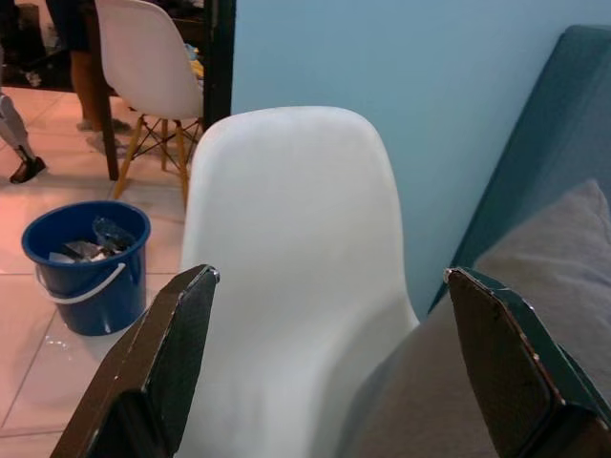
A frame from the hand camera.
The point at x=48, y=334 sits 93.8 centimetres from the camera.
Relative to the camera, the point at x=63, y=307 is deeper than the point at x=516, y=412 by 83.0 centimetres.
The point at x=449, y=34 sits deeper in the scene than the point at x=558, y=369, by 40.4 centimetres.
